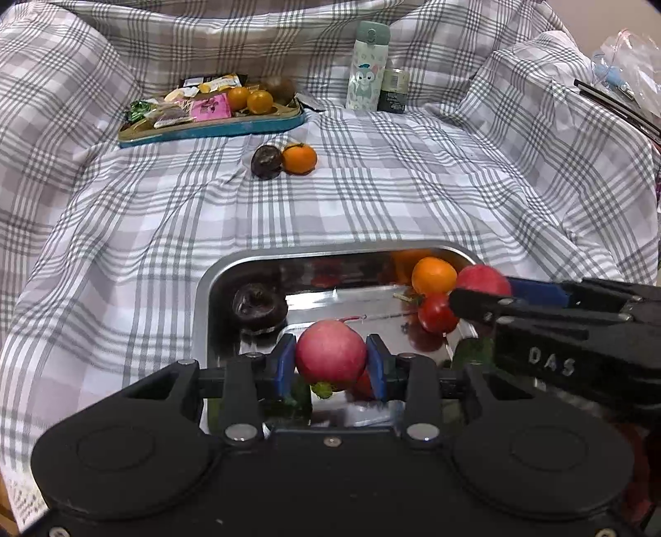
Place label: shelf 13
Q: What's the actual width across the orange seen at column 300, row 158?
A: approximately 4.2 cm
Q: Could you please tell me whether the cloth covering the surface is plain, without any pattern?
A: No, it's checked.
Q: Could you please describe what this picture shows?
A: Black gripper jaws hold a pinkish-red round item over a shiny metal tray of produce on a checked cloth, with another robot arm at the right and a tray of assorted items, a bottle and a jar further back.
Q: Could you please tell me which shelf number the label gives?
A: The label gives shelf 13.
Q: What's the camera depth reading for the small red tomato seen at column 436, row 314?
A: approximately 23.5 cm
